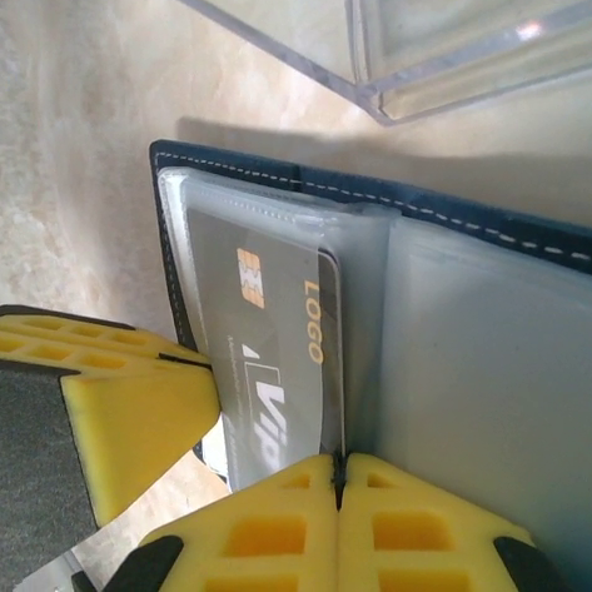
Question: Hey, is the hand aimed at the silvery-grey credit card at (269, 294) to within about 17 mm?
(1) No
(2) Yes
Answer: (1) No

Question: is the card holder at (558, 376) more right than the gripper fingers
(1) No
(2) Yes
Answer: (2) Yes

Question: if the hand moves 33 mm straight ahead, does it still fall short of the silvery-grey credit card
(1) Yes
(2) No
Answer: (2) No

